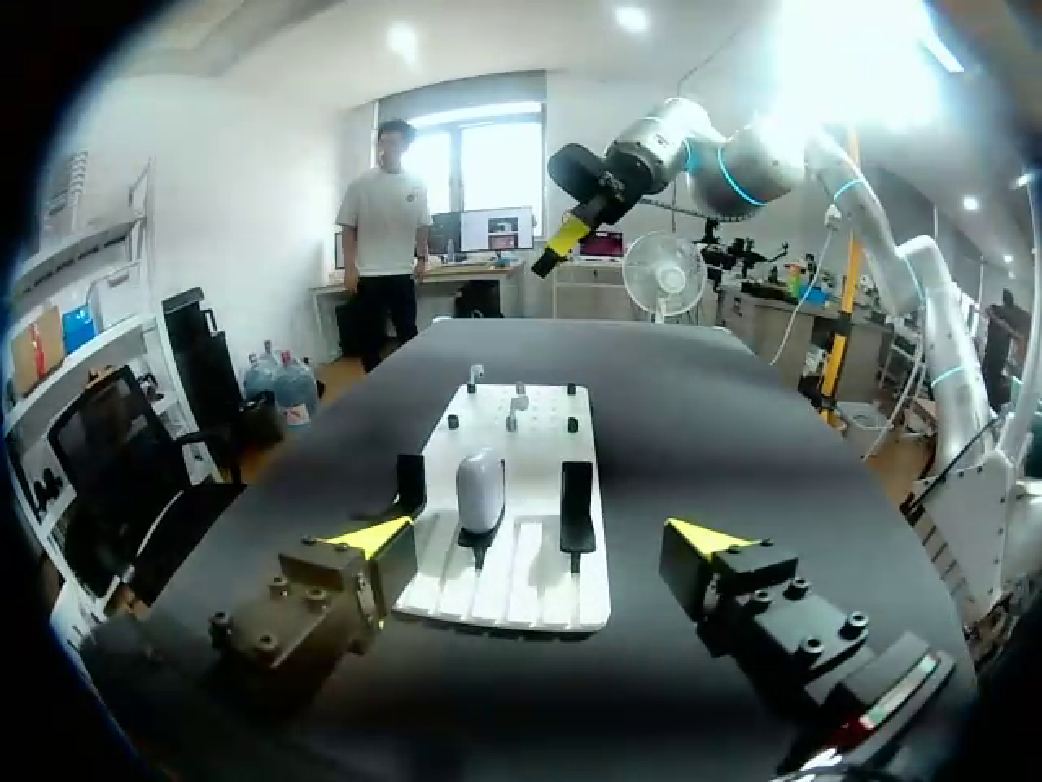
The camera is 19 cm above the table.
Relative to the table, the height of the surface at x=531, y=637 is 0 cm.
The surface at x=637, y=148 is 31 cm above the table.
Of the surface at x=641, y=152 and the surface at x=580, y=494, the surface at x=580, y=494 is lower.
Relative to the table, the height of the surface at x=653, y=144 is 32 cm.
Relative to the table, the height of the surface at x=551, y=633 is 0 cm.
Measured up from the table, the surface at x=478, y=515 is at 4 cm.
